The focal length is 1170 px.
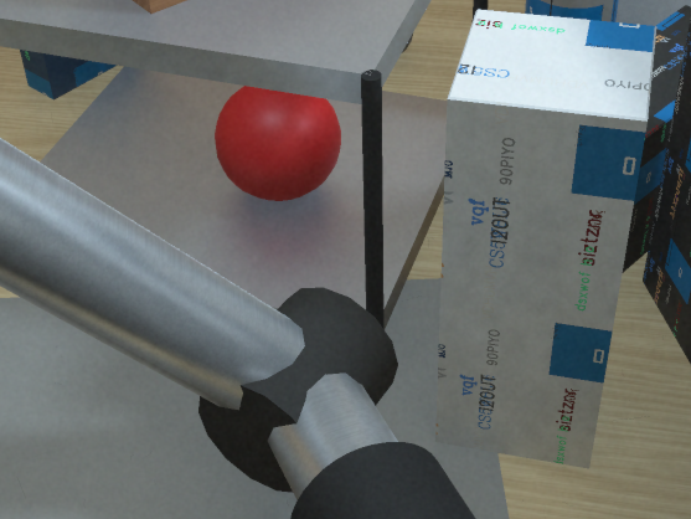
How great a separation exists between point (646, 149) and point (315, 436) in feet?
0.82

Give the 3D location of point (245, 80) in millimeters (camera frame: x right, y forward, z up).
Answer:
(-45, 522, 80)

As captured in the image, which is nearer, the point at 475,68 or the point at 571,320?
the point at 475,68

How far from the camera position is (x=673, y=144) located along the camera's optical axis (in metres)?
0.58

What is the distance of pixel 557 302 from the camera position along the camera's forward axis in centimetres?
48.4

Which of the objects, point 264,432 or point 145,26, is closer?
point 264,432

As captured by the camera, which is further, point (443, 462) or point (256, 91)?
point (256, 91)

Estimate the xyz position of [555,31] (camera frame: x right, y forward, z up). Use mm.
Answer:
(83, 466, 90)

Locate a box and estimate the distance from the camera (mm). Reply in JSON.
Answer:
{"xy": [536, 227], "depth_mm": 462}

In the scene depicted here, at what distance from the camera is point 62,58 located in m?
0.79

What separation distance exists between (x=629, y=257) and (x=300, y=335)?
238mm

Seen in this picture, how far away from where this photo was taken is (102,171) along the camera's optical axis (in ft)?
2.32

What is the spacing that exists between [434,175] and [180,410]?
21.5cm

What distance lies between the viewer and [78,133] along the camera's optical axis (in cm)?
73.8

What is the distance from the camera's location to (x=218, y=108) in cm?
75.4

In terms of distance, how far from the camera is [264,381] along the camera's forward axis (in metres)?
0.47

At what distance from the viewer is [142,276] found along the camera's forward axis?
43.8 centimetres

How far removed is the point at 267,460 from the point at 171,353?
71 mm
